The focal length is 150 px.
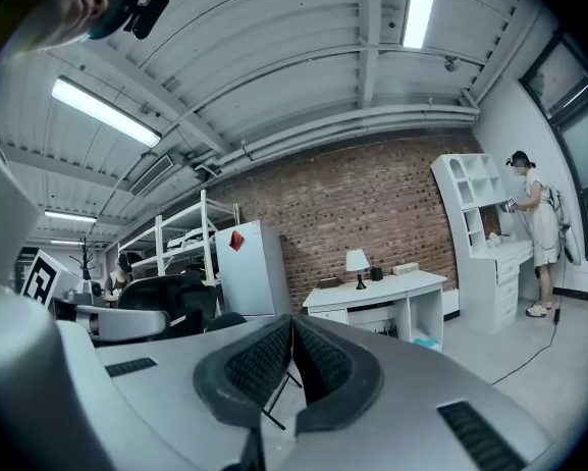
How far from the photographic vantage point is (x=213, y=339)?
67mm

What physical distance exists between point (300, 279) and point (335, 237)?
67.4 cm

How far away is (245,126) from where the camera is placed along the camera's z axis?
180.1 cm

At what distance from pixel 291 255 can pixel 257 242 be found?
2.130ft

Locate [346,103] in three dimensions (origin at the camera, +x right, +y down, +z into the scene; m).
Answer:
(0.712, -1.775, 1.650)

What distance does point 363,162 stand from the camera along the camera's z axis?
5.864 feet

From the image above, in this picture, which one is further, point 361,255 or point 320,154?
point 320,154

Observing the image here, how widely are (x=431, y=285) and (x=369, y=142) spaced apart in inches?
73.42

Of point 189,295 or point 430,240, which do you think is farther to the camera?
point 430,240

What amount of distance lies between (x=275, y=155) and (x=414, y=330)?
8.814ft

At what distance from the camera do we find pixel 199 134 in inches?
58.65

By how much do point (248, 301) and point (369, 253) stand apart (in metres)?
1.40

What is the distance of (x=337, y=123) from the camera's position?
1611 mm

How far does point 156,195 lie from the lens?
2.14m

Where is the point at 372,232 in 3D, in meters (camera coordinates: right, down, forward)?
(0.916, -0.033, 1.687)

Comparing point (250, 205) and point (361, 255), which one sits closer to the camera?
point (361, 255)

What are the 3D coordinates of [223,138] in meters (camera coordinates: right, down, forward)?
(-1.002, -1.405, 1.891)

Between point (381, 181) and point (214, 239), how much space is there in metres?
2.05

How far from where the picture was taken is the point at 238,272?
135.9 cm

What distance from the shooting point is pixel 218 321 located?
95.9 centimetres

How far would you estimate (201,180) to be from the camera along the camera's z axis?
2165mm
